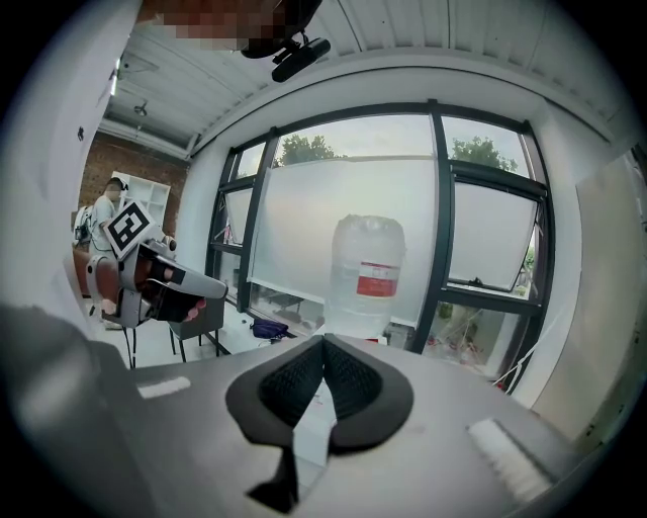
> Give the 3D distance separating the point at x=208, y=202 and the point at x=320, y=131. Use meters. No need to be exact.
The distance is about 1.7 meters.
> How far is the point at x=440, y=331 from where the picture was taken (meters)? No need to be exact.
It's 0.9 meters away.
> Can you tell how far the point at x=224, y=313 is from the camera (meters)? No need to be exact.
I'd say 1.4 meters.
